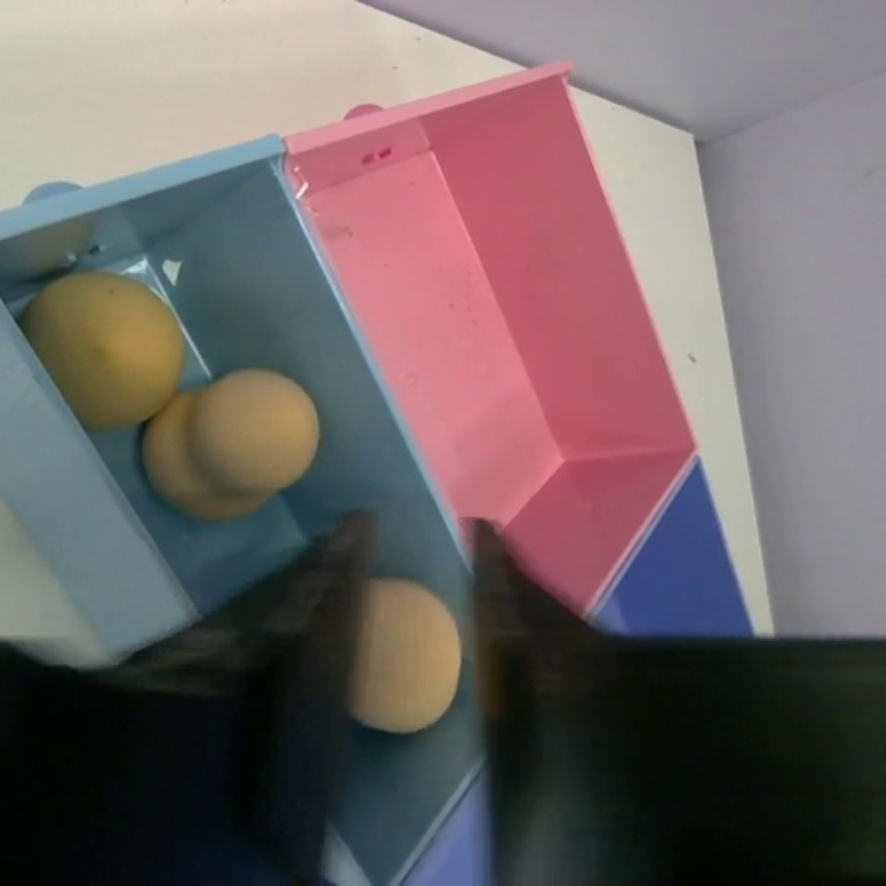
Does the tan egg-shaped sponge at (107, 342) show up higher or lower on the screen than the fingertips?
higher
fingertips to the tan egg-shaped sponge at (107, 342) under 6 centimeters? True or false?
false
